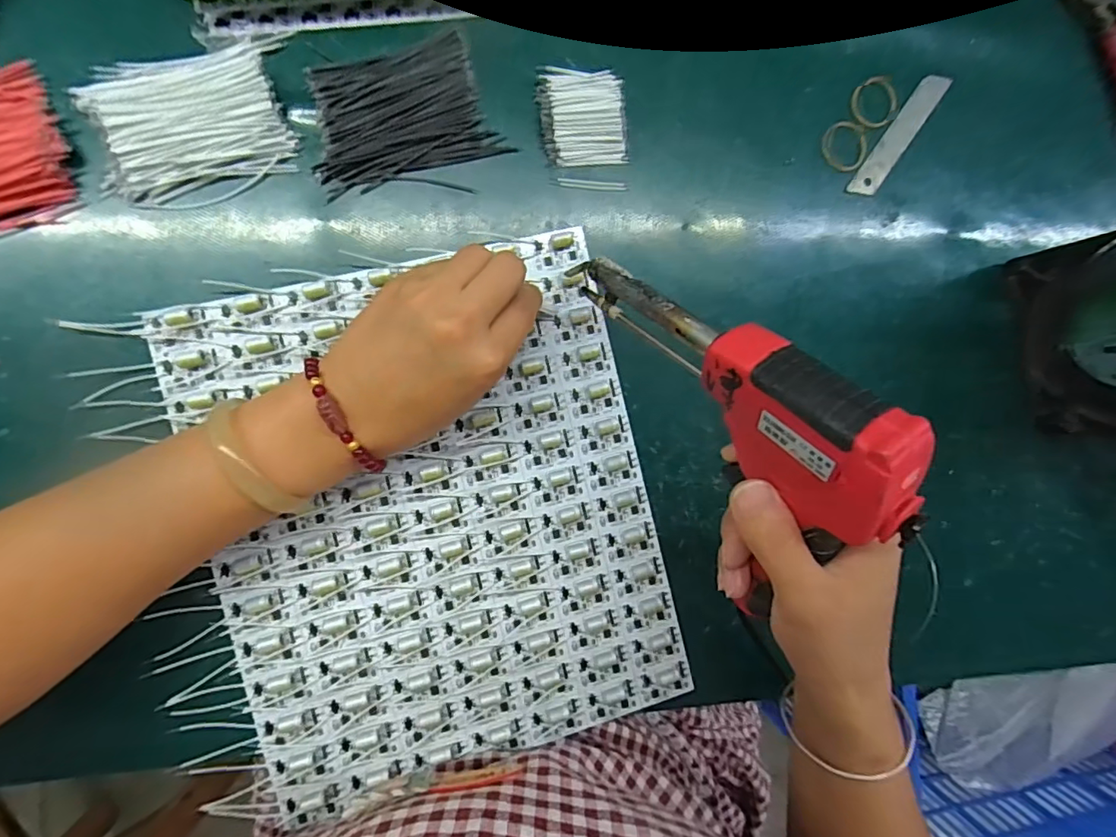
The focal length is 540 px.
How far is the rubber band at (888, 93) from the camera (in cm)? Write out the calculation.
Edges: (873, 76), (873, 129)
Real span ~ 3.4 cm
Span in pixels = 129 - 76 = 53 px
Depth = focal length * real span / span in pixels = 540 * 3.4 / 53 = 34.6 cm
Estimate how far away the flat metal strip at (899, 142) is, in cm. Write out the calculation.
Edges: (941, 76), (857, 194)
Real span ~ 9.4 cm
Span in pixels = sqrt((941 - 857)**2 + (194 - 76)**2) = 145 px
Depth = focal length * real span / span in pixels = 540 * 9.4 / 145 = 35.0 cm
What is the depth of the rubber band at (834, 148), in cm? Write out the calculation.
Edges: (844, 120), (844, 173)
Real span ~ 3.4 cm
Span in pixels = 173 - 120 = 53 px
Depth = focal length * real span / span in pixels = 540 * 3.4 / 53 = 34.6 cm
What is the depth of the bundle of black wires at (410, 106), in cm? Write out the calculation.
Edges: (328, 198), (516, 149)
Real span ~ 10.7 cm
Span in pixels = sqrt((516 - 328)**2 + (198 - 149)**2) = 194 px
Depth = focal length * real span / span in pixels = 540 * 10.7 / 194 = 29.8 cm
